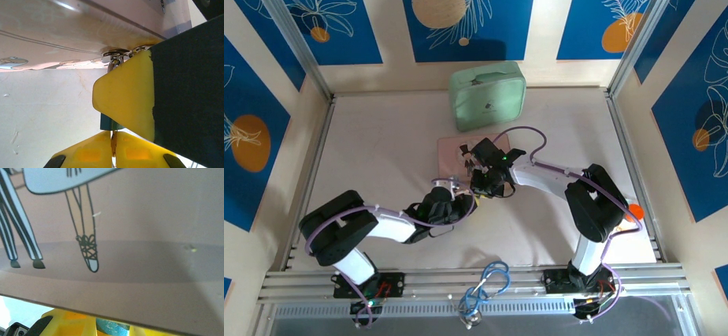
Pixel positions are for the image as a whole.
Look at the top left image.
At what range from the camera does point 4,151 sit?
0.087 m

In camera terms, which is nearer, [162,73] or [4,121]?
[162,73]

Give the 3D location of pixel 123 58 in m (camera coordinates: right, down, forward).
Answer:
(0.007, -0.015, 0.088)

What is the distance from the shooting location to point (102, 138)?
0.080m

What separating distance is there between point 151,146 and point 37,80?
3.48 inches

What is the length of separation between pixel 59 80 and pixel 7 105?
4.2cm

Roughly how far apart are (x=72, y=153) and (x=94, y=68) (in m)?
0.099

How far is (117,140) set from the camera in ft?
0.252

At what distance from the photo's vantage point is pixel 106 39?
6.1 centimetres

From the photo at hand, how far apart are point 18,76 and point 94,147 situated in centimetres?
7.0

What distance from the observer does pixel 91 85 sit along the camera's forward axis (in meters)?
0.150

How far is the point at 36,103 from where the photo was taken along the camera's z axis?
0.105m

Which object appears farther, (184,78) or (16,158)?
(16,158)

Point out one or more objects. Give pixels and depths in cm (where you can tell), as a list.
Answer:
- silvery zipper ring (115, 54)
- pink case (85, 29): 4.9 cm
- padlock (105, 123): 8.2 cm
- thin metal key (113, 144): 7.7 cm

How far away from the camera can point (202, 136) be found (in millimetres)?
42

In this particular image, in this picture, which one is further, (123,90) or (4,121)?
(4,121)

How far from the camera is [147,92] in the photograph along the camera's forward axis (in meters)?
0.058

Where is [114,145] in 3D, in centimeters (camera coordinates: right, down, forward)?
(0.1, 3.2, 7.7)
